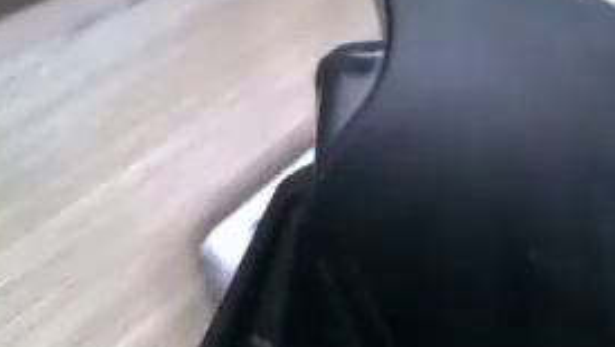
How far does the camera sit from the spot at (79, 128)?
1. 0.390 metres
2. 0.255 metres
2.
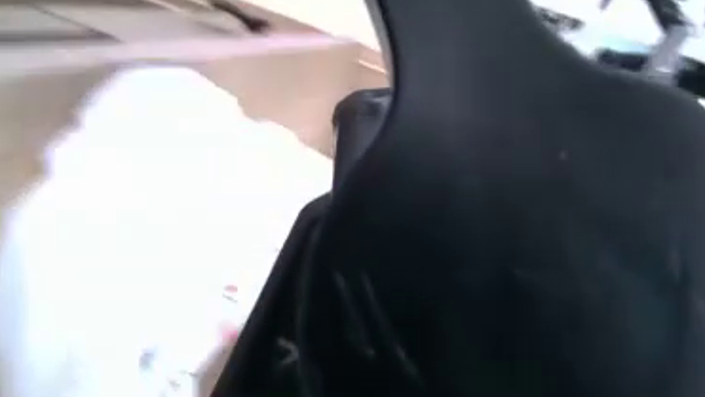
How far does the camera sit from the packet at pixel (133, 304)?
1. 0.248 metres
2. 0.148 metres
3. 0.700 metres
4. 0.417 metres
1.
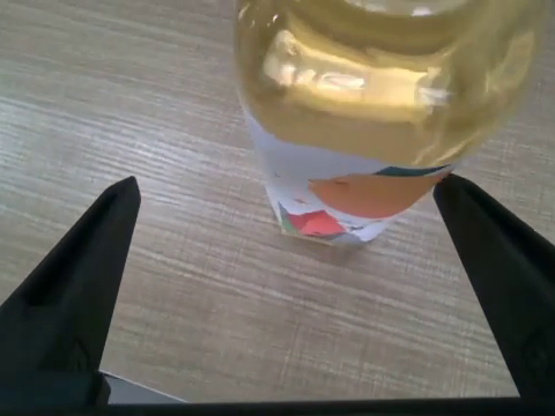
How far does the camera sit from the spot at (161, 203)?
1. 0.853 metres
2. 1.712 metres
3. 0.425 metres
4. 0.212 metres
4.
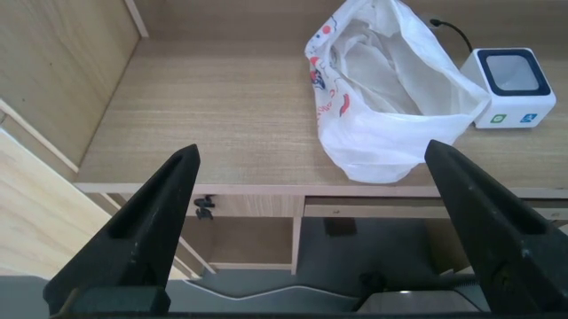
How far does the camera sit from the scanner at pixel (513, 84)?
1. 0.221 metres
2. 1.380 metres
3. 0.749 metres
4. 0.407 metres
4.
